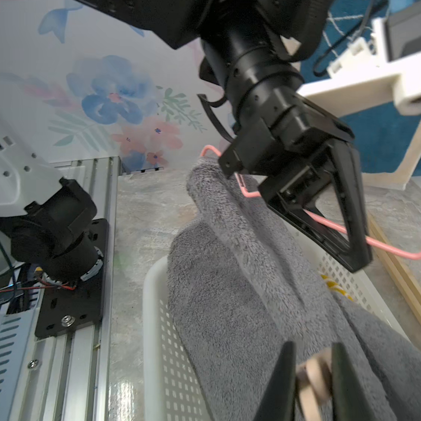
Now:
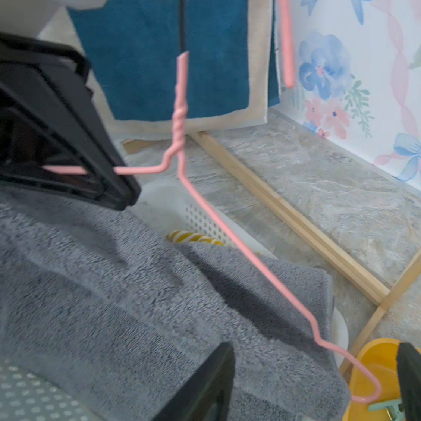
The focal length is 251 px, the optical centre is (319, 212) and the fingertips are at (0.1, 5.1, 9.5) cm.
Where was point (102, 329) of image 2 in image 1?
[256, 345]
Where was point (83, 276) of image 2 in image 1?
[274, 302]
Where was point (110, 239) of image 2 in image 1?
[288, 268]
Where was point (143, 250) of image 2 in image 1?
[316, 294]
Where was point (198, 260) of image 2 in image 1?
[348, 320]
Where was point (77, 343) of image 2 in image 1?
[235, 348]
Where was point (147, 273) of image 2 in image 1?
[319, 322]
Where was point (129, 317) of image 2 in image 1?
[279, 345]
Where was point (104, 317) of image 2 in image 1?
[259, 335]
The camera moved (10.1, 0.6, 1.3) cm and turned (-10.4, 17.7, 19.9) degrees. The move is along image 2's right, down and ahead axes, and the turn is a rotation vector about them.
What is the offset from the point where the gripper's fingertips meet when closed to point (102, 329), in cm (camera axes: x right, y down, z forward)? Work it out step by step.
Same point in image 1: (256, 345)
Lens distortion: small
Corrected for the turn = (256, 345) rotated by (10.4, -17.7, -19.9) degrees = (220, 328)
Shift in x = 220 - 102 = 118 px
Pixels from centre = 220 - 319 = -99 px
Depth = (focal length × move right - pixels from centre × move ahead) / shift = (251 × 10.1 - (-99) × 1.3) / 118 = (2535.1 - (-128.7)) / 118 = 2663.8 / 118 = 22.6 cm
Right of the camera ≈ -19.5 cm
Down from the camera ≈ 9.8 cm
From the fingertips = (right, down, depth) - fingertips = (-19.5, 9.8, 22.6) - (0.1, 5.1, 9.5) = (-19.6, 4.7, 13.1) cm
Is that point where the fingertips would close? no
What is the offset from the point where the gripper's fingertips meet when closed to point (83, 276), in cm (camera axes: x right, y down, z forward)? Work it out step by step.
Same point in image 1: (274, 302)
Lens distortion: small
Corrected for the turn = (274, 302) rotated by (10.4, -17.7, -19.9) degrees = (221, 283)
Shift in x = 221 - 83 = 138 px
Pixels from centre = 221 - 319 = -98 px
Depth = (focal length × move right - pixels from centre × move ahead) / shift = (251 × 10.1 - (-98) × 1.3) / 138 = (2535.1 - (-127.4)) / 138 = 2662.5 / 138 = 19.3 cm
Right of the camera ≈ -18.1 cm
Down from the camera ≈ 4.6 cm
From the fingertips = (right, down, depth) - fingertips = (-18.1, 4.6, 19.3) - (0.1, 5.1, 9.5) = (-18.2, -0.5, 9.8) cm
Is that point where the fingertips would close? no
